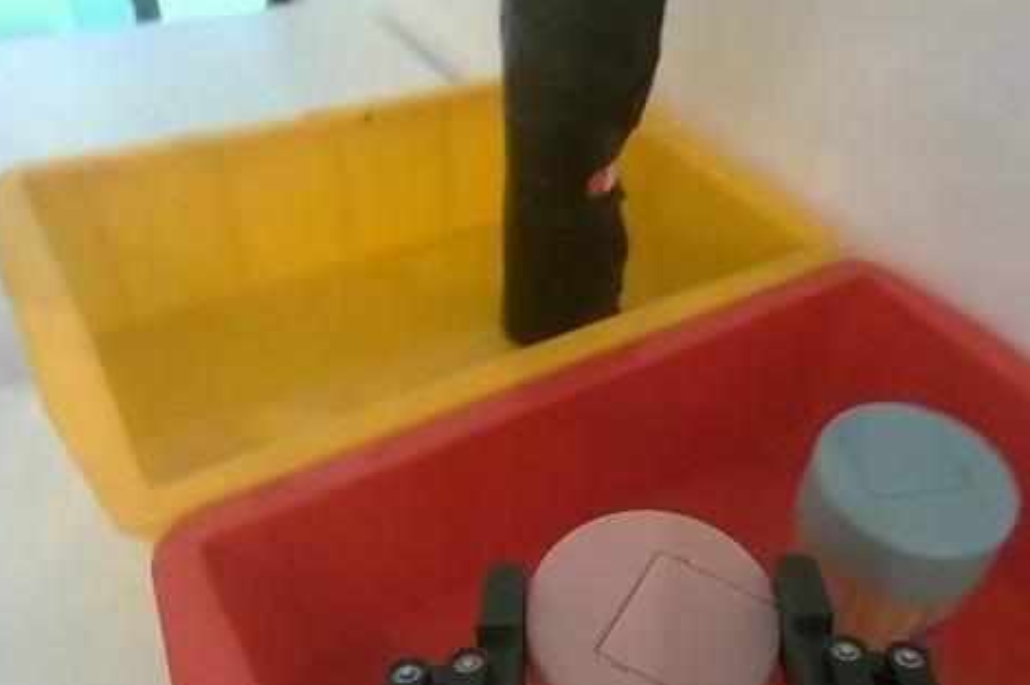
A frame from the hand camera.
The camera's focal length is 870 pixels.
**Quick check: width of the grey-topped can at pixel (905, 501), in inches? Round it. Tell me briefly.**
I'd estimate 2 inches.

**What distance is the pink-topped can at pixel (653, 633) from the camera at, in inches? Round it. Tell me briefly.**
It's about 6 inches away.

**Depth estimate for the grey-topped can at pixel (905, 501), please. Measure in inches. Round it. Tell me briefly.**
The depth is 8 inches.

